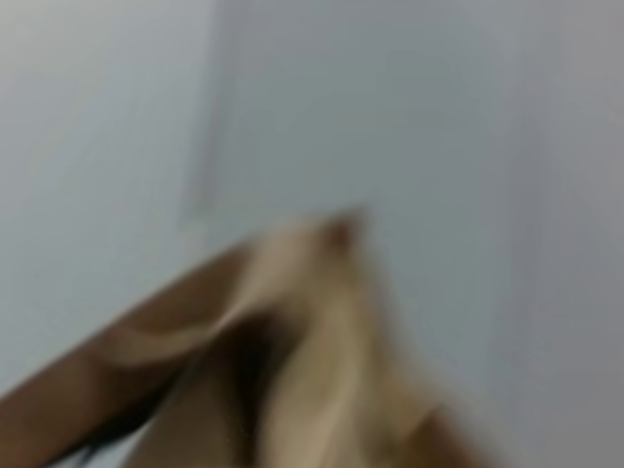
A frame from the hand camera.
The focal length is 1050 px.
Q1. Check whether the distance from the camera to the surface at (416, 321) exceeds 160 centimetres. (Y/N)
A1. N.

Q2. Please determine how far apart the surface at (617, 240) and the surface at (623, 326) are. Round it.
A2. 6 centimetres.

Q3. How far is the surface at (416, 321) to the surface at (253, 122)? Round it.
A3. 22 centimetres.

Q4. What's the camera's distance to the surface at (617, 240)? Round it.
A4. 68 centimetres.

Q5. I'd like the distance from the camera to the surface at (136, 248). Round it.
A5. 82 centimetres.

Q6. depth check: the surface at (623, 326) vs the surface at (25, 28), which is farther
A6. The surface at (25, 28).

